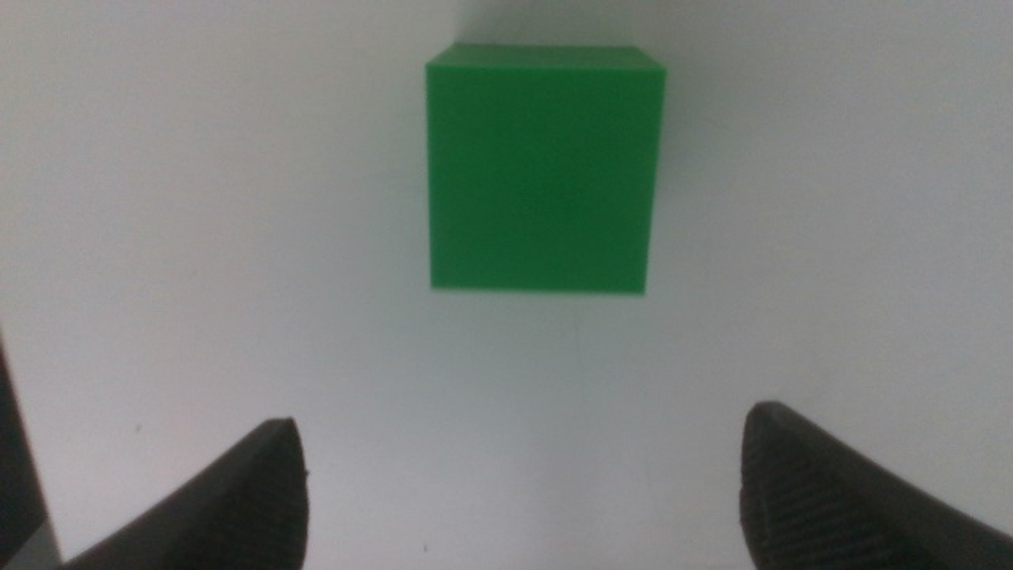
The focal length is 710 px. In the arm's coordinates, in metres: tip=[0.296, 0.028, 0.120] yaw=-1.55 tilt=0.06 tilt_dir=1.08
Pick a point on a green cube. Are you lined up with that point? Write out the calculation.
Green cube: at (543, 171)
Where the gripper would land: (539, 267)
Gap right in the picture ≈ 0.002 m
Gap up in the picture ≈ 0.039 m
Picture right, in the arm's axes = (cos(yaw), sin(yaw)) = (cos(-1.55), sin(-1.55)) = (0.021, -1.000)
Picture up, in the arm's axes = (-sin(yaw), cos(yaw)) = (1.000, 0.021)
Move = gap right × picture right + gap up × picture up = 0.002 × (0.021, -1.000) + 0.039 × (1.000, 0.021) = (0.039, -0.001) m
Goal = tip + move = (0.296, 0.028) + (0.039, -0.001) = (0.335, 0.027) m
Distance to move = √(0.039² + (-0.001)²) = 0.039 m
Lined up (within 0.02 m)? 0.039 ≥ 0.02, so no
